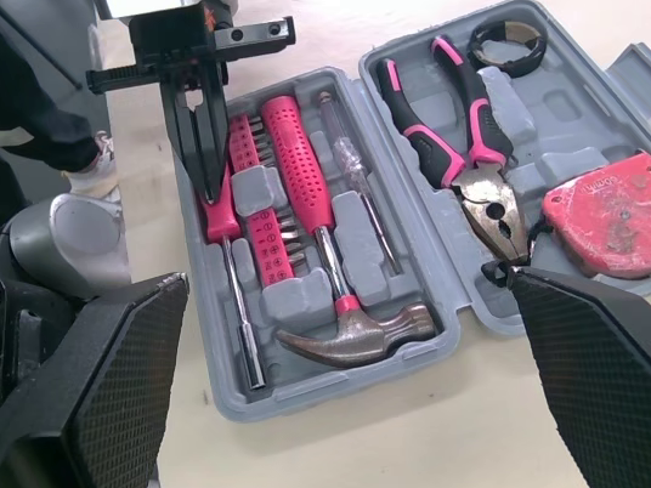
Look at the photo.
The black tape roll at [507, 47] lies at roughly 29.9 cm from the camera.
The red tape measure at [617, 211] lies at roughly 22.6 cm from the camera.
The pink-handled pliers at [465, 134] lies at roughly 27.3 cm from the camera.
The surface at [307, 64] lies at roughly 33.5 cm from the camera.
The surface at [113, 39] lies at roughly 39.1 cm from the camera.
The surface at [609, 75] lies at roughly 26.3 cm from the camera.
